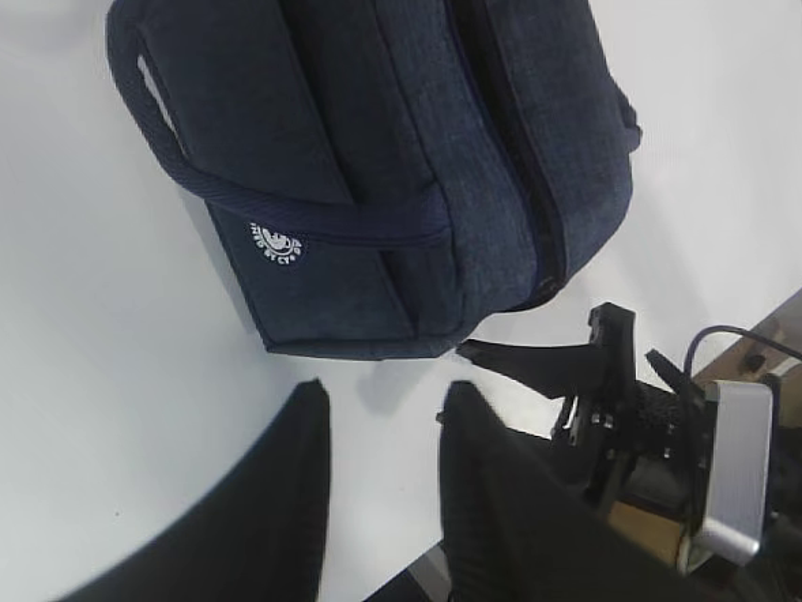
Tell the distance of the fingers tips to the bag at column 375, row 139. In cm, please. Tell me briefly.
Estimated at 13.9 cm.
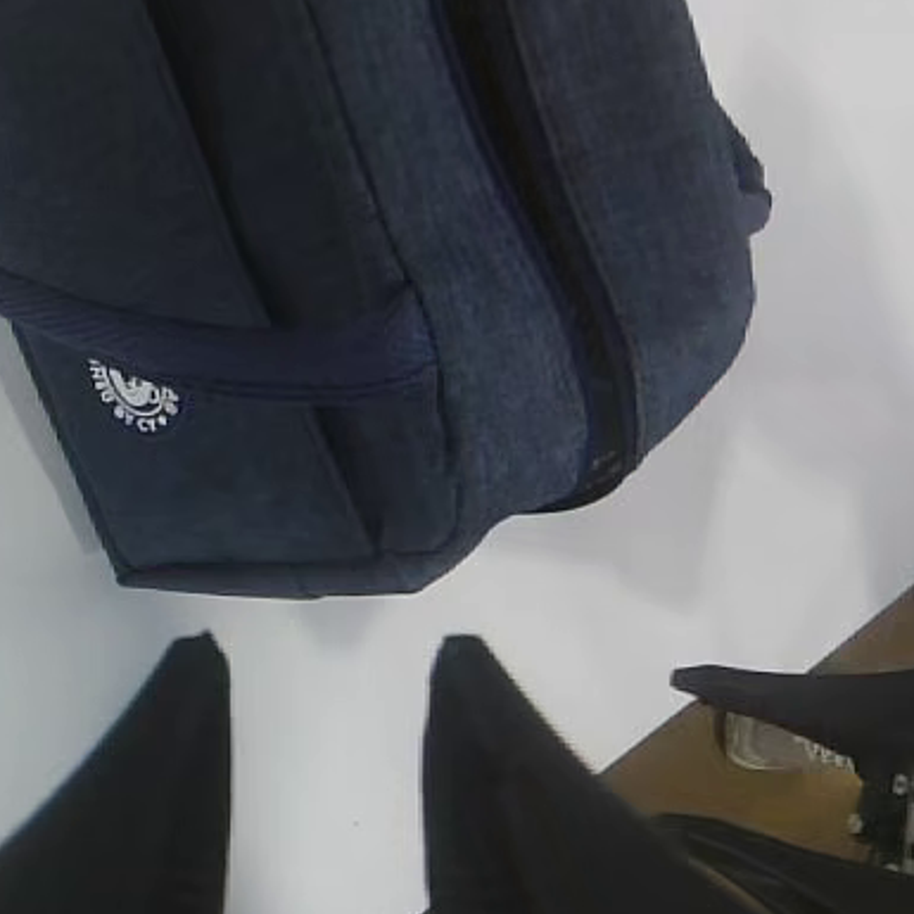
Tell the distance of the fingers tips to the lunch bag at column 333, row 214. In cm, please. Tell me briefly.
Estimated at 13.6 cm.
